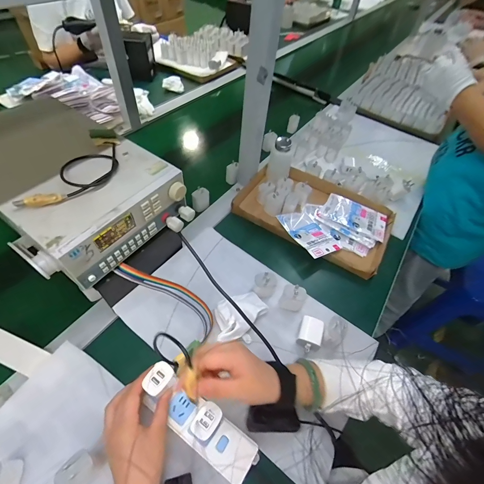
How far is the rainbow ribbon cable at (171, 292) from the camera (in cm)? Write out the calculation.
Opposite edges: (121, 262), (211, 332)
True size ≈ 19.7 cm
Apparent size = √((211 - 121)² + (332 - 262)²) = 114 px
Focal length ≈ 260 px
Depth = focal length · true size / apparent size = 260 · 19.7 / 114 = 44.9 cm
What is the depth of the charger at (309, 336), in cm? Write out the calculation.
Opposite edges: (314, 317), (306, 353)
True size ≈ 6.6 cm
Apparent size = √((314 - 306)² + (353 - 317)²) = 37 px
Depth = focal length · true size / apparent size = 260 · 6.6 / 37 = 46.4 cm
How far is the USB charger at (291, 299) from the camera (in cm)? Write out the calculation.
Opposite edges: (297, 284), (286, 310)
True size ≈ 5.4 cm
Apparent size = √((297 - 286)² + (310 - 284)²) = 28 px
Depth = focal length · true size / apparent size = 260 · 5.4 / 28 = 50.1 cm
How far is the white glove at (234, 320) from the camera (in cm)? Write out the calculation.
Opposite edges: (214, 310), (267, 310)
True size ≈ 9.7 cm
Apparent size = 267 - 214 = 53 px
Depth = focal length · true size / apparent size = 260 · 9.7 / 53 = 47.6 cm
